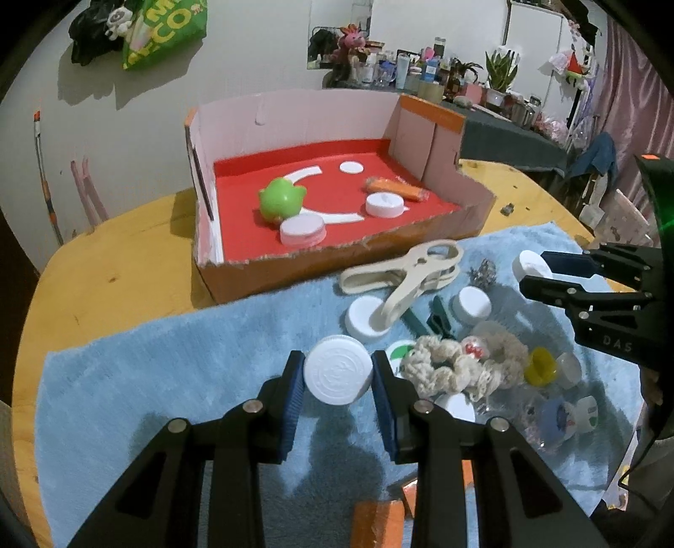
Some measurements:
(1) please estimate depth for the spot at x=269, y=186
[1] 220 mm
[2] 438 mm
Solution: [1] 220 mm
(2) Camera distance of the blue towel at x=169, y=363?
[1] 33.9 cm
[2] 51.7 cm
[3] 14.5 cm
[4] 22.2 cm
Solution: [3] 14.5 cm
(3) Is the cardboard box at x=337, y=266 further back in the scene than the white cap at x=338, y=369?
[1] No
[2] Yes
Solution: [2] Yes
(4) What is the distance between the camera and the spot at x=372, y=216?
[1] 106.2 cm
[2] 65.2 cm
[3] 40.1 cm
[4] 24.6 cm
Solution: [4] 24.6 cm
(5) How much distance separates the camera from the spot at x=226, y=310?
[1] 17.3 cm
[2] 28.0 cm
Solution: [1] 17.3 cm
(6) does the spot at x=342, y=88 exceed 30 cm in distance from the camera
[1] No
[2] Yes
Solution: [2] Yes
